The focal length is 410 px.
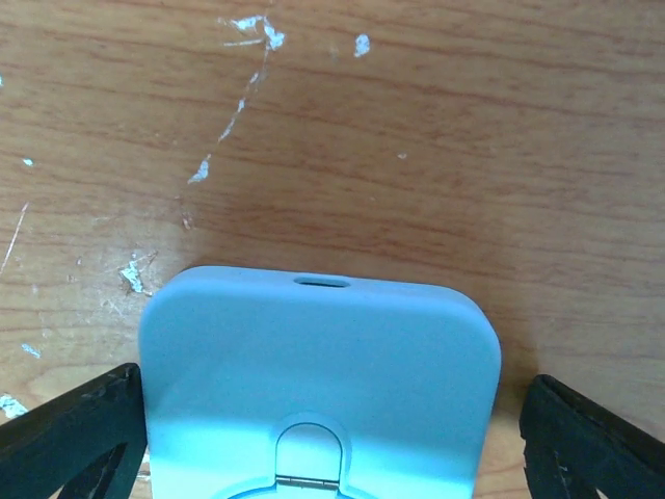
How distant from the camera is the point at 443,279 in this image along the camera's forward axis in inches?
3.49

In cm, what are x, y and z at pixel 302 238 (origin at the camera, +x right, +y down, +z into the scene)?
(-0.6, -0.2, 8.8)

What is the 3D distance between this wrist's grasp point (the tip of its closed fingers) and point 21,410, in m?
0.085

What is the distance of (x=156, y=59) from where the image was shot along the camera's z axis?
0.078 metres

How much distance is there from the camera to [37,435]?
0.063m

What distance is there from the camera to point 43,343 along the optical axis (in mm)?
99

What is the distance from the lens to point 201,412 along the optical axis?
0.284 feet

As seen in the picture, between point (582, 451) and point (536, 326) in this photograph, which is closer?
point (582, 451)

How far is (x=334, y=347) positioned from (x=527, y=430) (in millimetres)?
50

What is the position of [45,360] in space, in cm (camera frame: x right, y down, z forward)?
(-7.2, 2.8, 10.1)

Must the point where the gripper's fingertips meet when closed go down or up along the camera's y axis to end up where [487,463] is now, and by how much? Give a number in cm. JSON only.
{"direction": "down", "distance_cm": 2.3}

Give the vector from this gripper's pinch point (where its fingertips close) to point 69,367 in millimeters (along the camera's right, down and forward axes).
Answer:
(-68, -2, 6)

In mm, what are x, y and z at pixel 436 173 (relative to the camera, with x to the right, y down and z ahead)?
(21, -15, 82)

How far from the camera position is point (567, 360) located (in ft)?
0.305

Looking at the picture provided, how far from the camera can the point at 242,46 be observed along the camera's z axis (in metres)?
0.077

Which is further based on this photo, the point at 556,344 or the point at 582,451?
the point at 556,344

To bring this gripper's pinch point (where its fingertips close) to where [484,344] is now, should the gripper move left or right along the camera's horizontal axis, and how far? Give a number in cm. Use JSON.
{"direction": "right", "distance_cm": 2.9}

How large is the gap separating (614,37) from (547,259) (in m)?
0.043

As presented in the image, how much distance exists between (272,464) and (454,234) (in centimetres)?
6.4

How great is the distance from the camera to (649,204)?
3.20 inches

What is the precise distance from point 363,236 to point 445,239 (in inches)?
0.68

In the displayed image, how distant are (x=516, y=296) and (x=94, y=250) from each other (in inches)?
3.74

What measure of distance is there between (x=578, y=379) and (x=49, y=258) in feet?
0.413

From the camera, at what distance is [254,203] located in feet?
0.282
